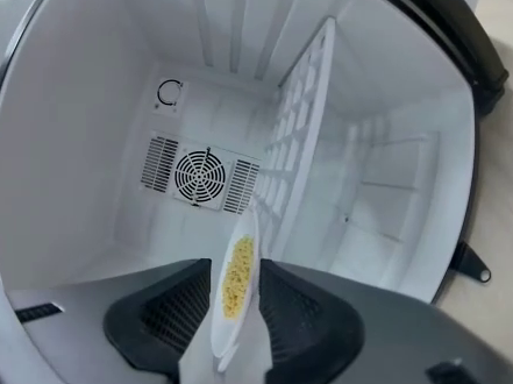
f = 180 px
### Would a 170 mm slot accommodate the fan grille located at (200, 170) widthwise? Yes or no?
Yes.

